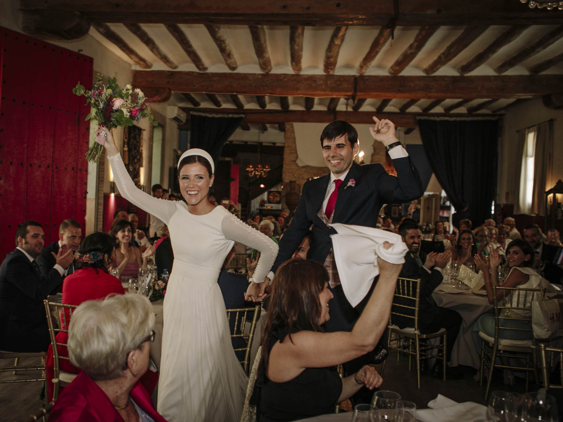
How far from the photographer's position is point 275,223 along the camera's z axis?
7861 millimetres

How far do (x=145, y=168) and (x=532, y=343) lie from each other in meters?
8.72

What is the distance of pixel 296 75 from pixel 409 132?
699cm

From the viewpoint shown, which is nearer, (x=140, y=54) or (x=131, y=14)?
(x=131, y=14)

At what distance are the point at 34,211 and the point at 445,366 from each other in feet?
15.1

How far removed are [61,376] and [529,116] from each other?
1157 cm

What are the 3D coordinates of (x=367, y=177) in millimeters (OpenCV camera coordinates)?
(412, -161, 2221)

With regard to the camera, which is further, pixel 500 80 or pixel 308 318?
pixel 500 80

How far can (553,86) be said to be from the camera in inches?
349

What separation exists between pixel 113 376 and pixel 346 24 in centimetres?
549

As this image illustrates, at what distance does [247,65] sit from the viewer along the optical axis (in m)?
9.23

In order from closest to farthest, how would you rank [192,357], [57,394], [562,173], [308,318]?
[308,318]
[192,357]
[57,394]
[562,173]

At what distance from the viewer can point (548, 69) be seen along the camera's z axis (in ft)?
29.0

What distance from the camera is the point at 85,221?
745 centimetres

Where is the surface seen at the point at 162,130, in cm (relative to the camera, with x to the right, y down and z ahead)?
(-305, -207, 1190)

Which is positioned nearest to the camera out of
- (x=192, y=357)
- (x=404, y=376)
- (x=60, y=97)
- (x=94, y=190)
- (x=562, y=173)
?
(x=192, y=357)

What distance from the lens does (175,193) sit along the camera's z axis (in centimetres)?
1224

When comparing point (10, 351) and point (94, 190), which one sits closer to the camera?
point (10, 351)

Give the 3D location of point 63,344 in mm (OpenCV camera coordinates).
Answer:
(-1321, 809, 2816)

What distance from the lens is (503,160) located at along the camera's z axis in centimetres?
1298

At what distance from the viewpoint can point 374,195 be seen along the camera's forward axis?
221 cm

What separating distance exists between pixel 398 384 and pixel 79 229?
3290mm

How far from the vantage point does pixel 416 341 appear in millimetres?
4257
